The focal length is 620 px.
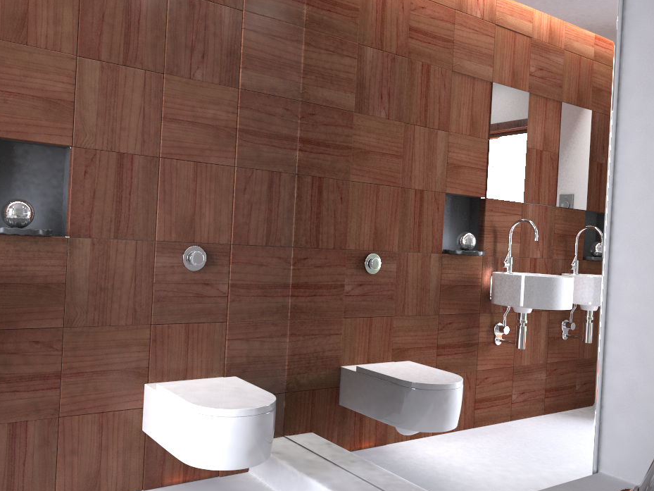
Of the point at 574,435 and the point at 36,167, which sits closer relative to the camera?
the point at 574,435

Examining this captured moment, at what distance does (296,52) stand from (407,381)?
1473 mm

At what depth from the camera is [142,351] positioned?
7.72 ft

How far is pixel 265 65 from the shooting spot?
2604mm

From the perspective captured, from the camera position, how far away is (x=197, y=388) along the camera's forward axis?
223 cm

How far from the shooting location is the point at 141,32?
231 centimetres

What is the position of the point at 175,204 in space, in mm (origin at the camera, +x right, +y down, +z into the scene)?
(-585, -158, 2404)

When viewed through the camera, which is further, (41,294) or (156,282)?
(156,282)

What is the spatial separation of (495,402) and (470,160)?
0.72 m

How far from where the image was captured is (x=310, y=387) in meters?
2.56

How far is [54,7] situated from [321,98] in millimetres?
1037

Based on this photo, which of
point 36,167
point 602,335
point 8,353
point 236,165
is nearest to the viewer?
point 602,335

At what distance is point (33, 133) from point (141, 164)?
38 cm

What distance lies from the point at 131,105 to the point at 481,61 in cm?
125

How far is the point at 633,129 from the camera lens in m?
1.52

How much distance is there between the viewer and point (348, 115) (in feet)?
7.95

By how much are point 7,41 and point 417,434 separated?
1.87 meters

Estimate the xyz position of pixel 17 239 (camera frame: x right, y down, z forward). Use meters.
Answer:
(-1.04, -0.02, 2.09)

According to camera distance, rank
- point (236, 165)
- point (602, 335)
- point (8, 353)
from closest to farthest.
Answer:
point (602, 335) < point (8, 353) < point (236, 165)

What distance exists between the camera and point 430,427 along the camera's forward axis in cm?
200

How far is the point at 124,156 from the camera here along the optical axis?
229cm

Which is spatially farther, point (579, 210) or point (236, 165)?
point (236, 165)

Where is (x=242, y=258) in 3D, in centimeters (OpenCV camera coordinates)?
(-35, 6, 257)
